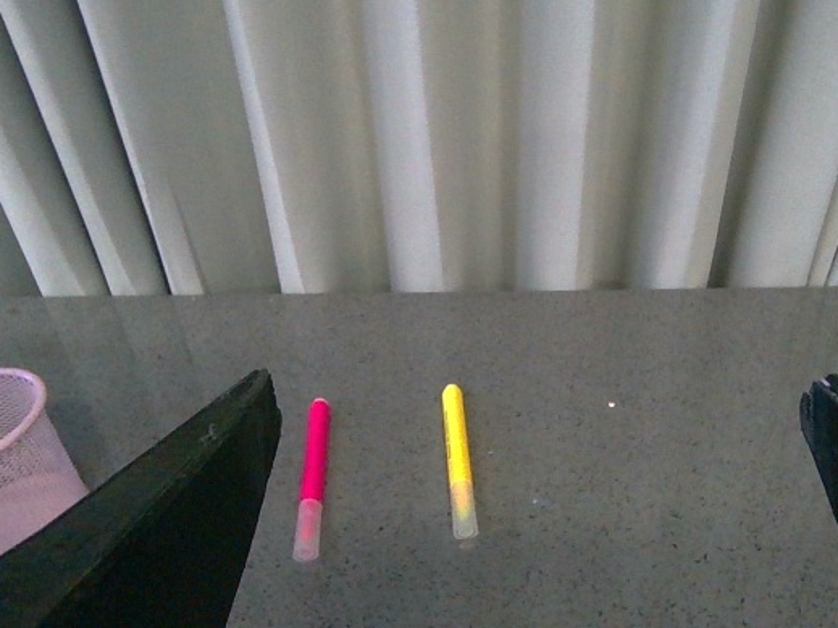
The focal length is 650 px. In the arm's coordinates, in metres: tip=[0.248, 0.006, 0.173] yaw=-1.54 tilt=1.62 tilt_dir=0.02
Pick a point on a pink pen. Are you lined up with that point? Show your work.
Pink pen: pixel (310, 475)
Spot straight below the gripper: below the image
Offset right in the image ≈ -0.131 m
Offset up in the image ≈ 0.241 m
Image right, in the arm's axes = (cos(yaw), sin(yaw)) = (cos(-1.54), sin(-1.54)) = (0.031, -1.000)
Image up, in the arm's axes = (-sin(yaw), cos(yaw)) = (1.000, 0.031)
Move = offset right × image right + offset up × image up = -0.131 × (0.031, -1.000) + 0.241 × (1.000, 0.031) = (0.237, 0.138) m
Target = tip + move = (0.248, 0.006) + (0.237, 0.138) = (0.485, 0.144) m
Distance to move = √(0.237² + 0.138²) = 0.274 m
Lined up (within 0.02 m)? 0.274 ≥ 0.02, so no
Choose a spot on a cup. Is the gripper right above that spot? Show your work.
Cup: pixel (10, 467)
Spot straight below the gripper: below the image
Offset right in the image ≈ -0.269 m
Offset up in the image ≈ 0.174 m
Image right, in the arm's axes = (cos(yaw), sin(yaw)) = (cos(-1.54), sin(-1.54)) = (0.031, -1.000)
Image up, in the arm's axes = (-sin(yaw), cos(yaw)) = (1.000, 0.031)
Move = offset right × image right + offset up × image up = -0.269 × (0.031, -1.000) + 0.174 × (1.000, 0.031) = (0.166, 0.274) m
Target = tip + move = (0.248, 0.006) + (0.166, 0.274) = (0.414, 0.280) m
Distance to move = √(0.166² + 0.274²) = 0.320 m
Lined up (within 0.02 m)? 0.320 ≥ 0.02, so no
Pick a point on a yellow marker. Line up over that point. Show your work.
Yellow marker: pixel (459, 481)
Spot straight below the gripper: below the image
Offset right in the image ≈ -0.030 m
Offset up in the image ≈ 0.237 m
Image right, in the arm's axes = (cos(yaw), sin(yaw)) = (cos(-1.54), sin(-1.54)) = (0.031, -1.000)
Image up, in the arm's axes = (-sin(yaw), cos(yaw)) = (1.000, 0.031)
Move = offset right × image right + offset up × image up = -0.030 × (0.031, -1.000) + 0.237 × (1.000, 0.031) = (0.236, 0.037) m
Target = tip + move = (0.248, 0.006) + (0.236, 0.037) = (0.484, 0.043) m
Distance to move = √(0.236² + 0.037²) = 0.239 m
Lined up before moving (within 0.02 m)? 0.239 ≥ 0.02, so no
